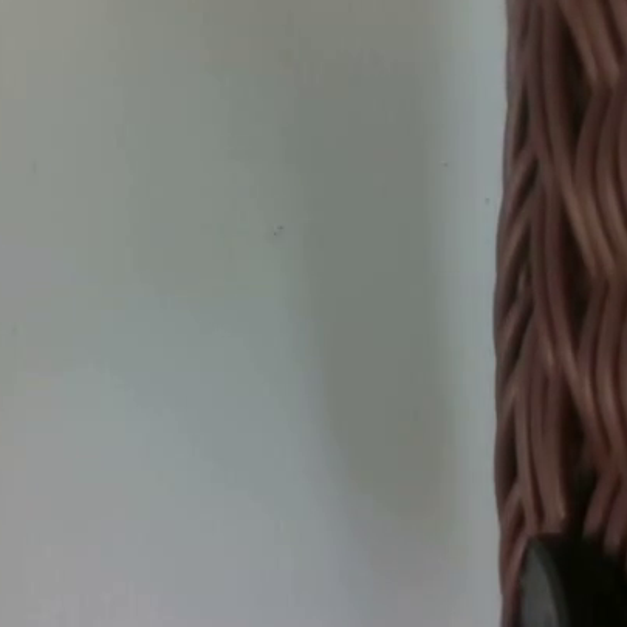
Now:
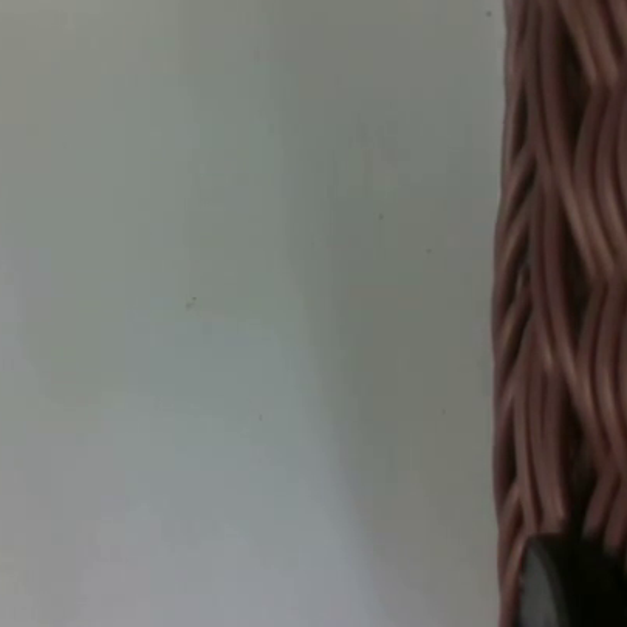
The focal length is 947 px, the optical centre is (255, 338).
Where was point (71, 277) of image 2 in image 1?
[172, 202]
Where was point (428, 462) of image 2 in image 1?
[472, 396]
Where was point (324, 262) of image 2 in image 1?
[394, 204]
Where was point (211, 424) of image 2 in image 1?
[287, 348]
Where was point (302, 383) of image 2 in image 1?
[368, 315]
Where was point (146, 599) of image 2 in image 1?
[223, 503]
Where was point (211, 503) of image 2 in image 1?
[283, 420]
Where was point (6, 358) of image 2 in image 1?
[113, 273]
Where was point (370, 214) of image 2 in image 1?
[437, 162]
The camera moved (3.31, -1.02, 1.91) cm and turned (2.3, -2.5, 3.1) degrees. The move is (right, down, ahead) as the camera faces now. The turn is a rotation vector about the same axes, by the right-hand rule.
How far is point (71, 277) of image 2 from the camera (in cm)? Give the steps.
Match in image 1: (172, 202)
Lens distortion: small
Without the rotation = (172, 202) rotated by (-2.3, 2.5, -3.1) degrees = (208, 244)
Parallax in x = 208 - 71 = 137 px
Pixels from centre = 208 - 255 = -47 px
Depth = (focal length * move right - pixels from centre * move ahead) / parallax = (947 * 3.31 - (-47) * 1.91) / 137 = (3134.57 - (-89.77)) / 137 = 3224.34 / 137 = 23.5 cm
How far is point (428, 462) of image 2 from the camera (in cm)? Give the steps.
Match in image 1: (472, 396)
Lens distortion: small
Without the rotation = (472, 396) rotated by (-2.3, 2.5, -3.1) degrees = (521, 422)
Parallax in x = 521 - 428 = 93 px
Pixels from centre = 521 - 255 = 266 px
Depth = (focal length * move right - pixels from centre * move ahead) / parallax = (947 * 3.31 - 266 * 1.91) / 93 = (3134.57 - 508.06) / 93 = 2626.51 / 93 = 28.2 cm
